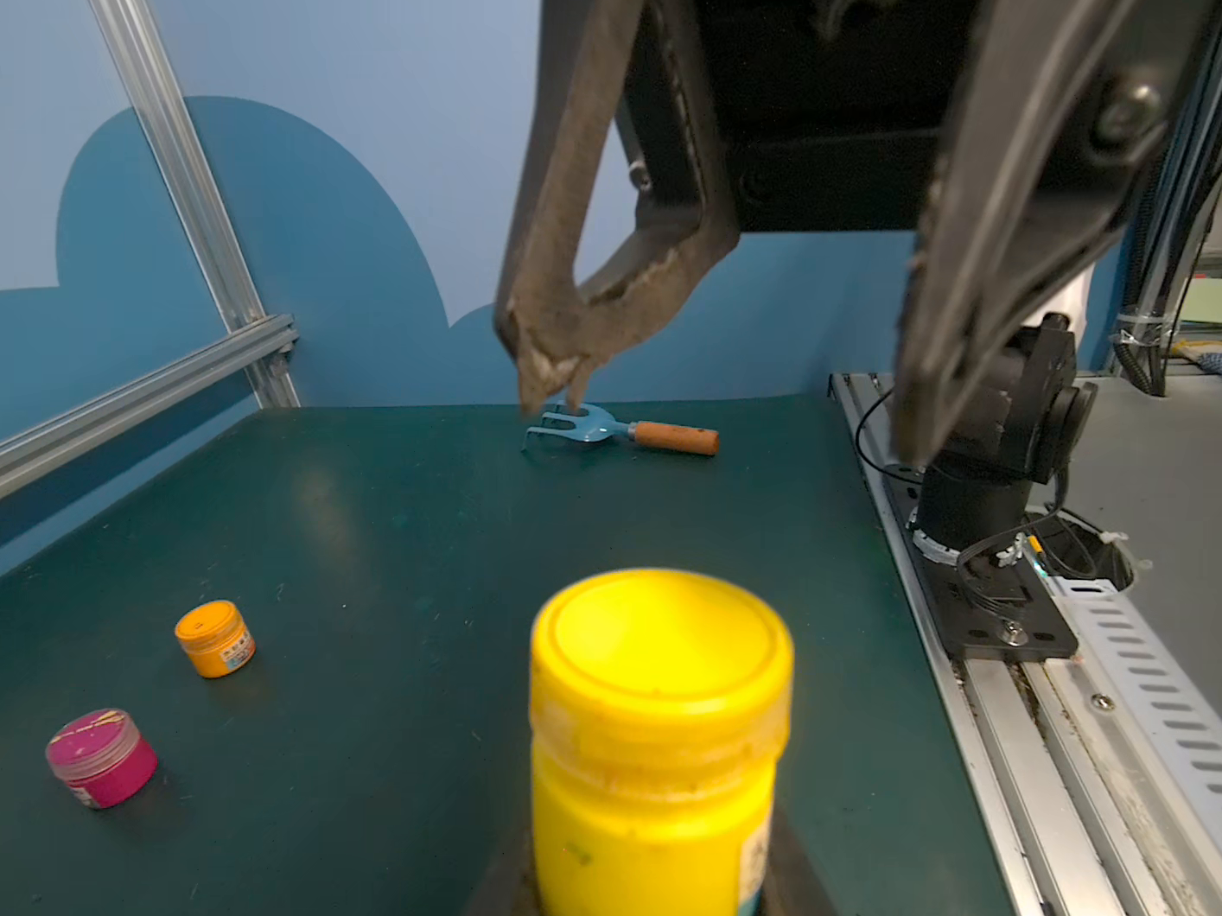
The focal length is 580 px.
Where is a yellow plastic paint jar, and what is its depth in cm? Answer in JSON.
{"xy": [658, 652], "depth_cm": 6.6}
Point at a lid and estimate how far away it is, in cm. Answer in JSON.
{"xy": [99, 739], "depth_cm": 28.1}
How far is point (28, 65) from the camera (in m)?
0.491
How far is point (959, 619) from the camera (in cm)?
34.5
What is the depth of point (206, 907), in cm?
25.0
